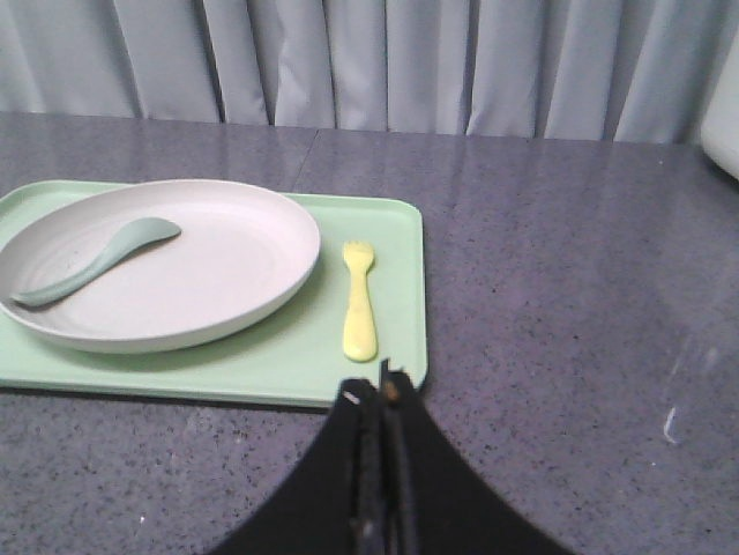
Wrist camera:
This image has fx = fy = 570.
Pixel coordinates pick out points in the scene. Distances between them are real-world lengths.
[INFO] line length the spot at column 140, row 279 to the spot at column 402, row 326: 0.20 metres
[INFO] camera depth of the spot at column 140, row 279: 0.43 metres
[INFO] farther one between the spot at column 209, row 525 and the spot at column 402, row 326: the spot at column 402, row 326
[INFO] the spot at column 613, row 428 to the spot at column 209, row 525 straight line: 0.22 metres
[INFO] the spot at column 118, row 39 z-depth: 0.72 metres
